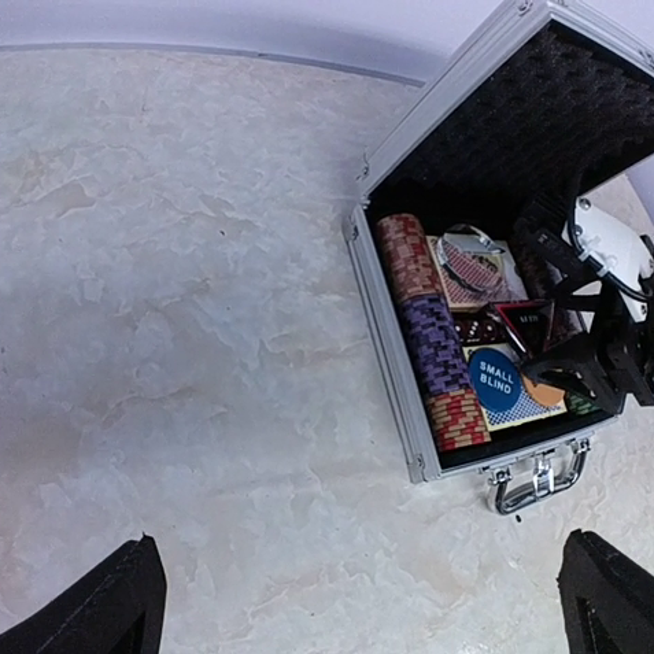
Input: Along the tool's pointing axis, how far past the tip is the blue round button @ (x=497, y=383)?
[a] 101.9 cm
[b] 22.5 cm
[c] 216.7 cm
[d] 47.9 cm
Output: [b]
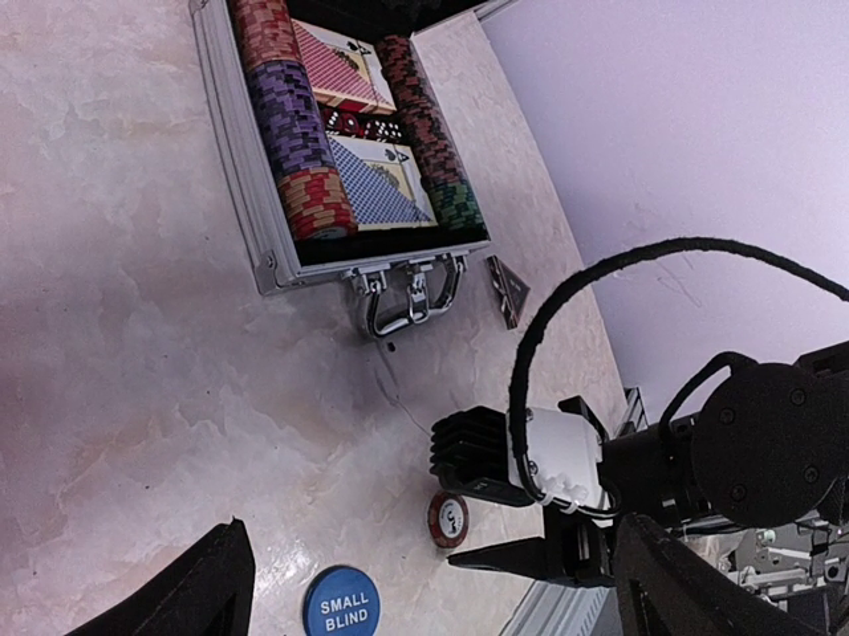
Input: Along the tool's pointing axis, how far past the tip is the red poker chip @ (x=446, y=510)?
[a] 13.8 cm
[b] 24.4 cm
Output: [a]
